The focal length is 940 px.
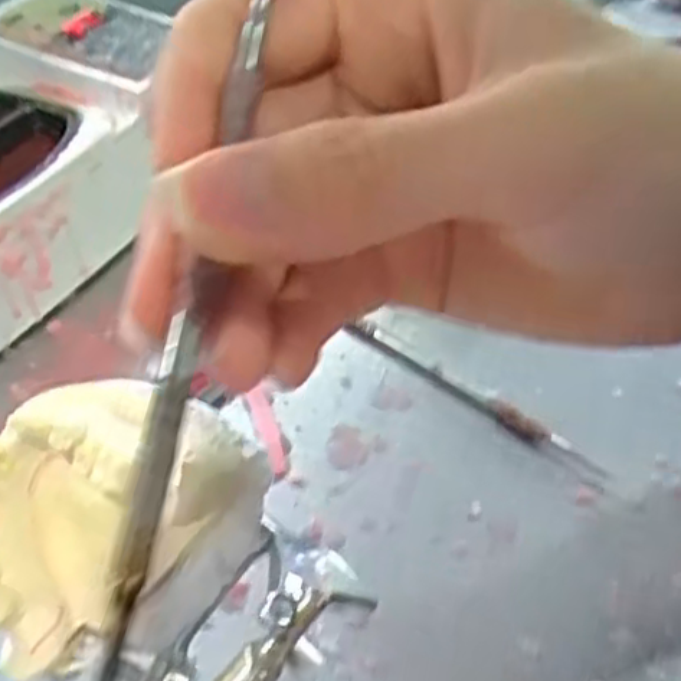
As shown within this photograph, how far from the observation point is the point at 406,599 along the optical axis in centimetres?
27.2

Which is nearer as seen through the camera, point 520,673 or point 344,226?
point 344,226

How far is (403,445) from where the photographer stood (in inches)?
12.38

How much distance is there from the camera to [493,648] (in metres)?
0.259

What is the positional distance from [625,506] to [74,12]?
0.345 m

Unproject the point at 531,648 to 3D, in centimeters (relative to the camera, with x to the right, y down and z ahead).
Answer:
(5.3, 8.5, 25.7)

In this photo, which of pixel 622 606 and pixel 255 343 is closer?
pixel 255 343

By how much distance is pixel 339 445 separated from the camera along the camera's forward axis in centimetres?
31.7

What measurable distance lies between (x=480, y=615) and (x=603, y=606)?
3.5 centimetres

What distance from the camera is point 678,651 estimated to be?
0.841ft

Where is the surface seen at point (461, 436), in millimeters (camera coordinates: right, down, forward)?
(40, 32, 310)

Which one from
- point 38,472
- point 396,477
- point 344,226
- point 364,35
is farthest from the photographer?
point 396,477

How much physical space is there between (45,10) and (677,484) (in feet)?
1.168

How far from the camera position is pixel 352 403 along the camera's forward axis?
0.330 m

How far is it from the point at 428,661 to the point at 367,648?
0.056ft

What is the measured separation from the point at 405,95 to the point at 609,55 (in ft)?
0.132

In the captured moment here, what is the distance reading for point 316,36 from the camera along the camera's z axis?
178mm

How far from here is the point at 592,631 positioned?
0.260 meters

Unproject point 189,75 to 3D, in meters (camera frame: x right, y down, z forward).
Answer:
(-0.026, -0.045, 0.163)

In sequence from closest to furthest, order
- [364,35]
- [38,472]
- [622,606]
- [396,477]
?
[364,35]
[38,472]
[622,606]
[396,477]

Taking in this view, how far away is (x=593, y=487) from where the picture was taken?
0.297 meters

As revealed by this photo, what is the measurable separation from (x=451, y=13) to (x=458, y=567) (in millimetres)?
169
